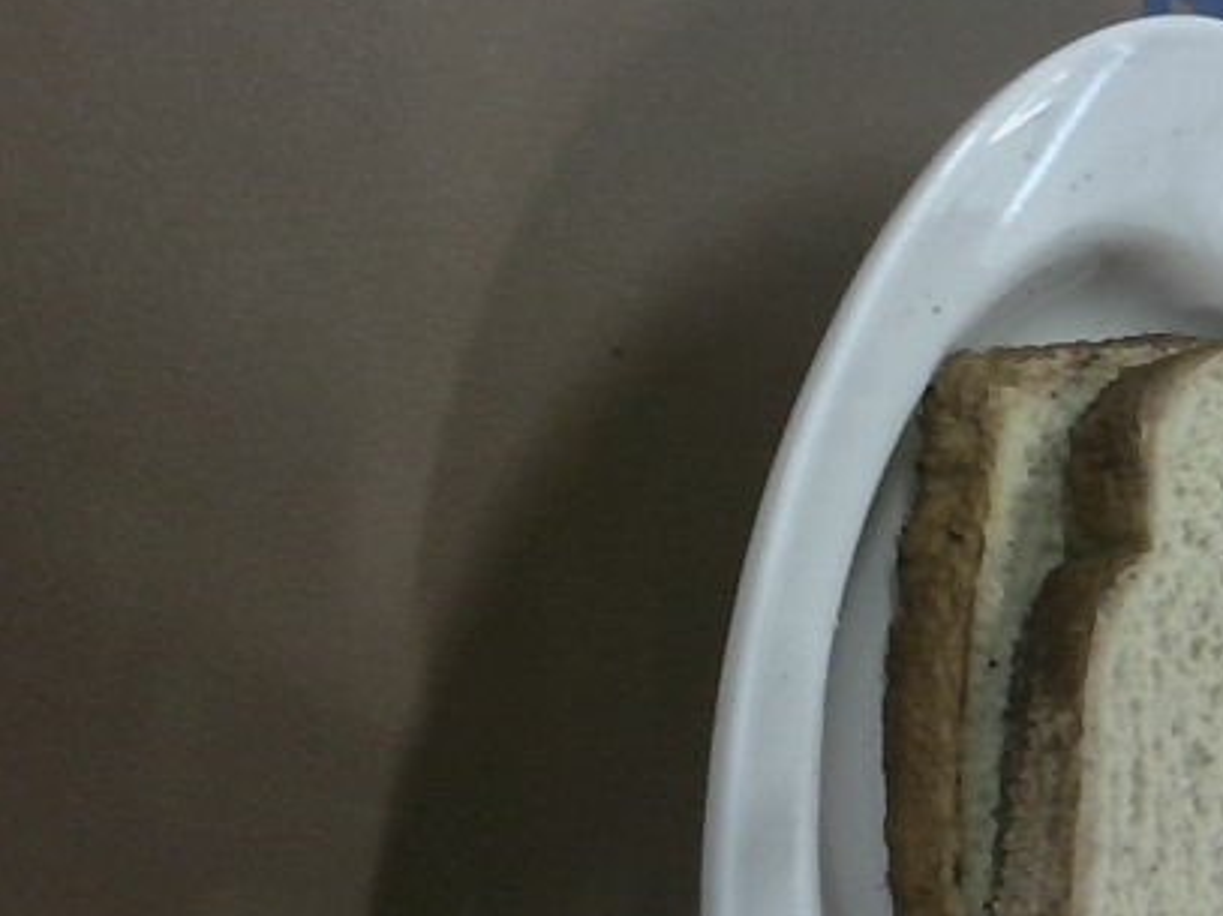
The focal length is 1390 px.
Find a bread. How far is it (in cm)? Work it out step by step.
Location: (981, 545)
Opposite edges: (893, 906), (1061, 345)
Apparent span = √((1061 − 893)² + (906 − 345)²) = 586 px
True span ≈ 7.9 cm
Distance = focal length × true span / apparent span = 1390 × 7.9 / 586 = 18.7 cm
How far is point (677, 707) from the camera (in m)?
0.185
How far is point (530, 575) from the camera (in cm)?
16.8
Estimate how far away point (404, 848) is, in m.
0.155
